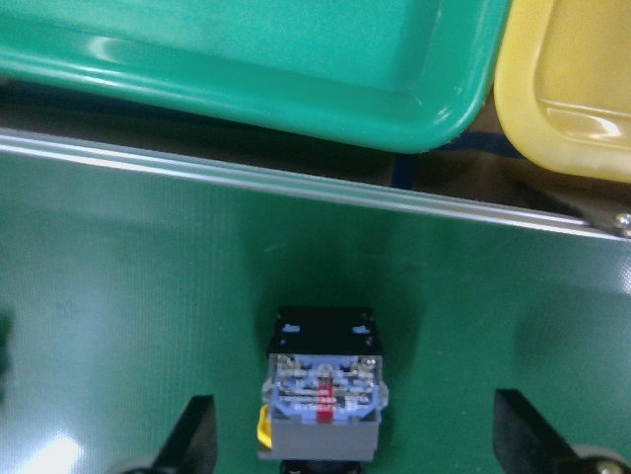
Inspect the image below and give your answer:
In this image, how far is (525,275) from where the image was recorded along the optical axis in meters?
0.151

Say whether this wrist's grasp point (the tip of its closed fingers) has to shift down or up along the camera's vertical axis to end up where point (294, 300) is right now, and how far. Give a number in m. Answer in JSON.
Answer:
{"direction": "up", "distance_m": 0.036}

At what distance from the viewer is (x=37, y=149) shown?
14.0 centimetres

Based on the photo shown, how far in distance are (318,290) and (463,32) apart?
111 mm

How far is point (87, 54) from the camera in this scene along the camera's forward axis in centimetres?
17.4

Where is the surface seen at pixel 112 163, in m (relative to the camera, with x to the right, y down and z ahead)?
(-0.062, -0.022, 0.139)

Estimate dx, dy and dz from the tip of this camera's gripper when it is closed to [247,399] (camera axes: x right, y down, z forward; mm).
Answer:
(-37, 2, 8)

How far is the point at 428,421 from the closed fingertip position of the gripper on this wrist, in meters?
0.033

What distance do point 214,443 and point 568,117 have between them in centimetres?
18.5

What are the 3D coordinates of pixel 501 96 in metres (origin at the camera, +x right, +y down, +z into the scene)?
(0.067, -0.051, 0.168)

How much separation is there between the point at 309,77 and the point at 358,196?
0.235 ft

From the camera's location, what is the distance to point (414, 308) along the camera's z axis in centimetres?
15.5

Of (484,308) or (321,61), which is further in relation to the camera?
(321,61)

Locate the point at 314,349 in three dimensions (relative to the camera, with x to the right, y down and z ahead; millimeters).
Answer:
(-1, 33, 136)

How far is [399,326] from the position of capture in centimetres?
15.7

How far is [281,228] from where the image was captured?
0.476 feet

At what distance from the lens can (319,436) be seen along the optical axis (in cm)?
13.3

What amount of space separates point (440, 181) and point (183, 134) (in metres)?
0.116

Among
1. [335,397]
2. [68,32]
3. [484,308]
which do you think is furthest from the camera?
[68,32]

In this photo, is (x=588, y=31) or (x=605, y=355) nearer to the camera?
(x=605, y=355)

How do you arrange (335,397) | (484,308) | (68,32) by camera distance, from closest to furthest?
(335,397) → (484,308) → (68,32)

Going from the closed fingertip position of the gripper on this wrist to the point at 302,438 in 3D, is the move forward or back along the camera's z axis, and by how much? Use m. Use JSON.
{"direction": "back", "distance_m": 0.027}

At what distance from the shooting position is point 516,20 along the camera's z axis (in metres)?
0.160

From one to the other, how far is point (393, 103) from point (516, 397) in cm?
11.8

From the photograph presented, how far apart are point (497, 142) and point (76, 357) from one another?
7.49 inches

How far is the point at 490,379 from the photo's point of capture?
165 millimetres

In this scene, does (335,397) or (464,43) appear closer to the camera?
(335,397)
